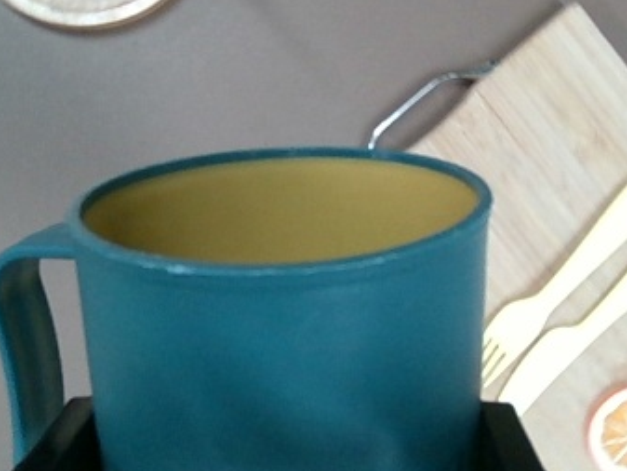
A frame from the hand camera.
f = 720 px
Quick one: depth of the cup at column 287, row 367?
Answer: 104 millimeters
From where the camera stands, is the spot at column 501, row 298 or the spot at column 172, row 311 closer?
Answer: The spot at column 172, row 311
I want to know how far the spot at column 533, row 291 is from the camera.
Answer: 422 millimeters
